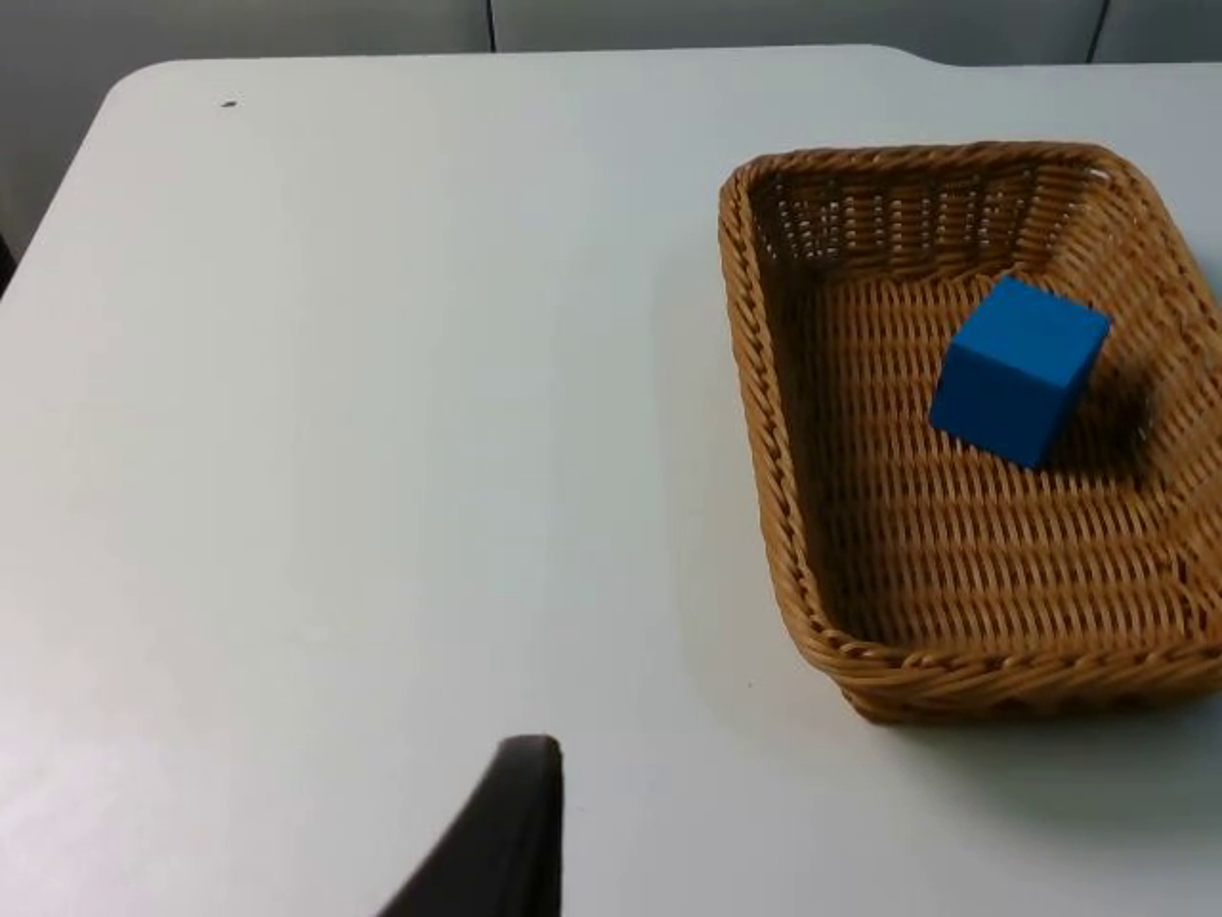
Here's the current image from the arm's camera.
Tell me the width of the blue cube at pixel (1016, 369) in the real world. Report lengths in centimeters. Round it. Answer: 5
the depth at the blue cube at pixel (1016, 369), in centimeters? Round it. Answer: 47
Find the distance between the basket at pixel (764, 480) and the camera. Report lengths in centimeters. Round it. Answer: 44
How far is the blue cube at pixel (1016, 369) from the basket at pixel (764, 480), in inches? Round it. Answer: 5
